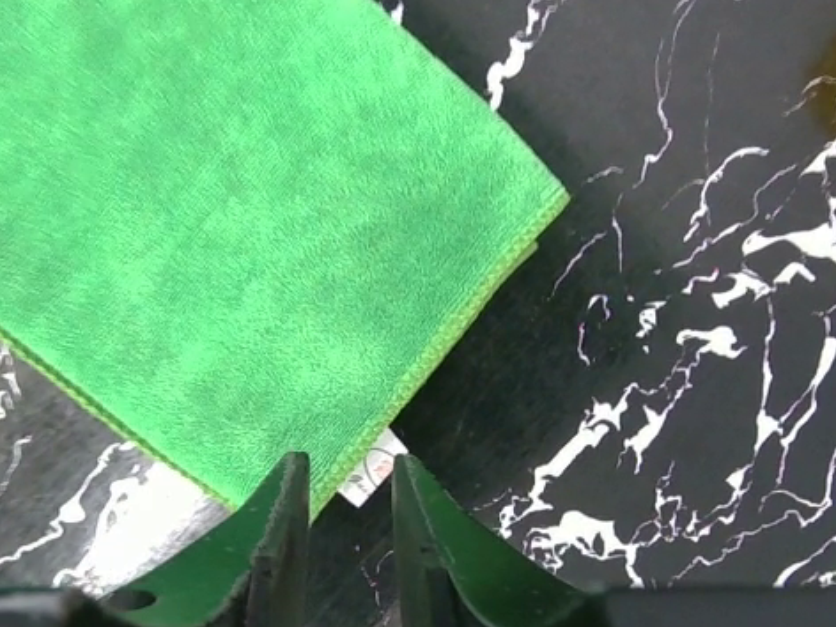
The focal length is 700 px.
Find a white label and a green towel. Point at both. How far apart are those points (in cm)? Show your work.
White label: pixel (376, 464), depth ~ 22.4 cm
Green towel: pixel (179, 167), depth ~ 19.7 cm
Offset across the image ~ 10.5 cm
Depth offset = 22.4 - 19.7 = 2.7 cm
Straight-line distance = sqrt(offset across the image**2 + depth offset**2) = sqrt(10.5**2 + 2.7**2) = 10.8 cm
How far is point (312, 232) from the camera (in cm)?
20.0
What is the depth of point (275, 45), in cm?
19.6
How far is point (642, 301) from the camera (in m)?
0.228
